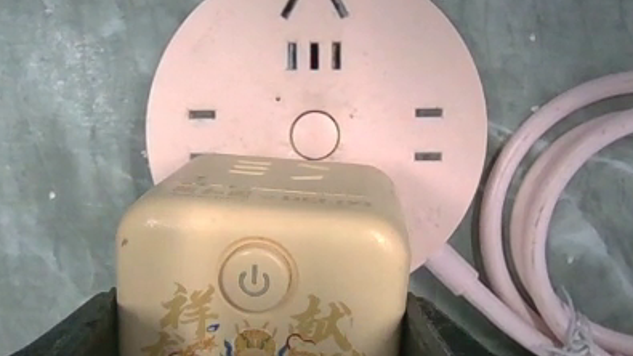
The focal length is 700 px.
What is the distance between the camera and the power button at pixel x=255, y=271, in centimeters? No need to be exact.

13

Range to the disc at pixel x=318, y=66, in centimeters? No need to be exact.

20

